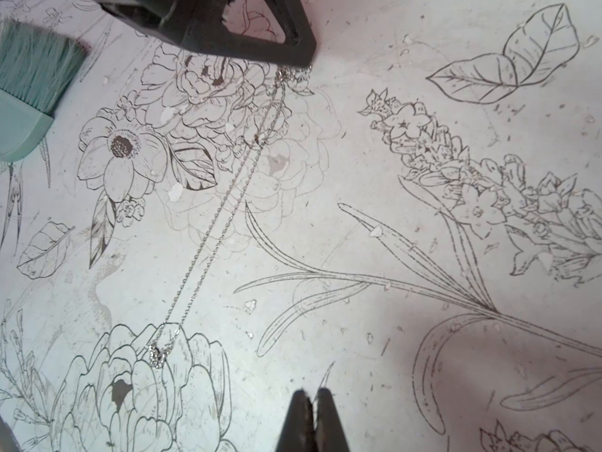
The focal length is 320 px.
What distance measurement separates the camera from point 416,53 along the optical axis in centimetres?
16.9

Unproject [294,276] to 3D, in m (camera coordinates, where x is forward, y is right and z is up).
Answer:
(0.165, -0.003, -0.025)

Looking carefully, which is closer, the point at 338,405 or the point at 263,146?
the point at 338,405

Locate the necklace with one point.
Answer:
(219, 226)

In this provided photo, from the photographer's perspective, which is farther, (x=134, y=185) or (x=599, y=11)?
(x=134, y=185)

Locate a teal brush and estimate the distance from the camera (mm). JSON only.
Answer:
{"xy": [14, 99], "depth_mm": 284}

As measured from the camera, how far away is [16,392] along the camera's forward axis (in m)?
0.22

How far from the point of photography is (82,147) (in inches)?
9.89

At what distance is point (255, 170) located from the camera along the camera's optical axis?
0.619 ft

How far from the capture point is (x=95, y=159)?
243 millimetres

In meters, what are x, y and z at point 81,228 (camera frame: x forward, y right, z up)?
(0.231, -0.156, -0.002)

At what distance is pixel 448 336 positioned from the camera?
0.13 m

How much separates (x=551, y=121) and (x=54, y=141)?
0.34 m

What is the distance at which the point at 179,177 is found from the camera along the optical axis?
20.9 centimetres

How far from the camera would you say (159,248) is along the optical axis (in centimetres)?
20.2

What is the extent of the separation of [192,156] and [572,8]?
0.702 feet

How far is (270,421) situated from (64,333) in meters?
0.16

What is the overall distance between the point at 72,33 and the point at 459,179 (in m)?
0.35

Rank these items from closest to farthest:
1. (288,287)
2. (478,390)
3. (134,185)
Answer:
1. (478,390)
2. (288,287)
3. (134,185)
